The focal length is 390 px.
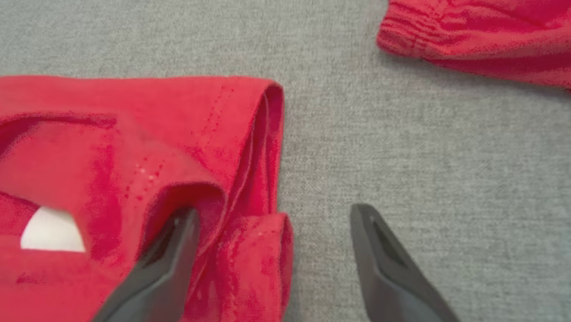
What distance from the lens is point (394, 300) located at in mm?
77

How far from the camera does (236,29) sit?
0.550 ft

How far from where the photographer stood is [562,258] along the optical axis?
0.338 ft

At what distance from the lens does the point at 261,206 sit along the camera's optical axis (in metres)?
0.117

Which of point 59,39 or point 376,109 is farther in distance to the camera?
point 59,39

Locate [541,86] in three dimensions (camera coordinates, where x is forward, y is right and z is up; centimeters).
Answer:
(13.0, 8.2, 2.4)

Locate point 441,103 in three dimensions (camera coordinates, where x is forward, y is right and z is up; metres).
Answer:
(0.132, 0.051, 0.019)

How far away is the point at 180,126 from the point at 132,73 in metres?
0.055

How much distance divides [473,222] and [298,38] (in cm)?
9.5

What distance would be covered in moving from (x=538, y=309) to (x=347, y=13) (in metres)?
0.122

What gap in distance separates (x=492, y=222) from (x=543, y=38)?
5.5 centimetres

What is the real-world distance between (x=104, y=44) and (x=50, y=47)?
31 mm

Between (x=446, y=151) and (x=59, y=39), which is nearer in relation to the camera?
(x=446, y=151)

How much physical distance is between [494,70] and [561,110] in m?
0.023

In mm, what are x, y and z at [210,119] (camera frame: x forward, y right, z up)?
(126, -24, 13)

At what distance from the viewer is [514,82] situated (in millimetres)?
132

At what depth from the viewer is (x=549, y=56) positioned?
11.9 cm

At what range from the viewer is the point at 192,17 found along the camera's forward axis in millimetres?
178

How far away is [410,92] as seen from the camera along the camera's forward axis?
13.6 cm

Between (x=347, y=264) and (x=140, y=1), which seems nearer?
(x=347, y=264)

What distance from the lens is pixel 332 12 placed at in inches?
6.46
